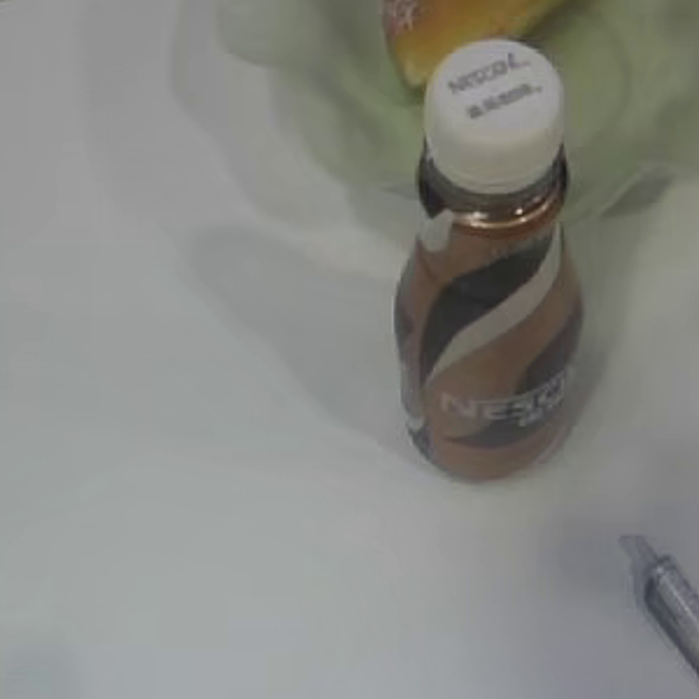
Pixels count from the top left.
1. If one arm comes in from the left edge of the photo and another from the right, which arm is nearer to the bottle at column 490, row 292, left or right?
Right
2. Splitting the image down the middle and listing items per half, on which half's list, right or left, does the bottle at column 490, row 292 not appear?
Left
